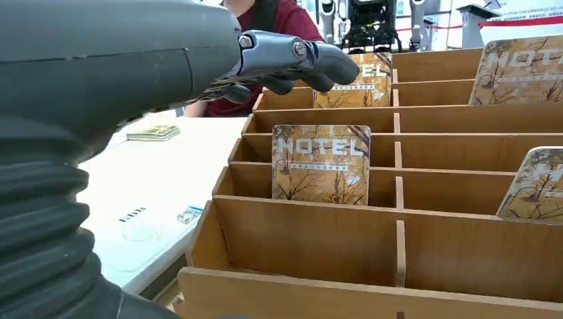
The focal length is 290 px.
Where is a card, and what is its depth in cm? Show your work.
Pixel: (319, 152)
Edge pixels: (272, 163), (368, 165)
Apparent size = sqrt((368 - 272)^2 + (165 - 163)^2) = 96 px
True size: about 5.3 cm
Distance from the camera = focal length * true size / apparent size = 290 * 5.3 / 96 = 16.0 cm
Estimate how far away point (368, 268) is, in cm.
14.4
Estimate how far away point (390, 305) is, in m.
0.104
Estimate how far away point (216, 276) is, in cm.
12.0
